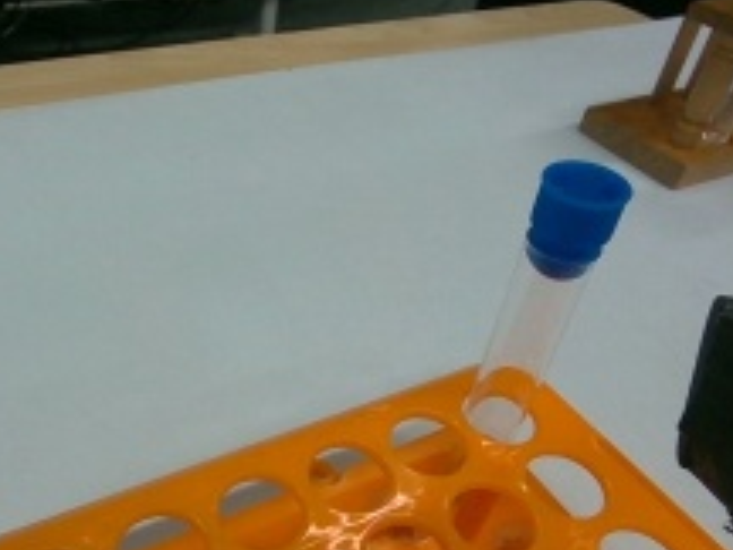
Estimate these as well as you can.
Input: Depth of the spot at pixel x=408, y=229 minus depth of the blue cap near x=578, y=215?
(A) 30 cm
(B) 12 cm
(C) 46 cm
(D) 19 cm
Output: D
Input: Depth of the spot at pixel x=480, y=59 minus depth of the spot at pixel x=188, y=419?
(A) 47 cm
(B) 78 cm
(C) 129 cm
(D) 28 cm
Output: D
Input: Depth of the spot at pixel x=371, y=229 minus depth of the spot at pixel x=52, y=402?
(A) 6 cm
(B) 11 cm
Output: B
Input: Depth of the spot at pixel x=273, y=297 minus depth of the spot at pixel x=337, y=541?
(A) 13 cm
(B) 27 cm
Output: A
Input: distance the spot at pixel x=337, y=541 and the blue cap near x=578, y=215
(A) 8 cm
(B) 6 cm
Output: A
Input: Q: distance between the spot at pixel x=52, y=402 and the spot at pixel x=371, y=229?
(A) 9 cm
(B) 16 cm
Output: B
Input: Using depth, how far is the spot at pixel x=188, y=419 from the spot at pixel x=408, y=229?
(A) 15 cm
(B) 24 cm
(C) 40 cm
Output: A
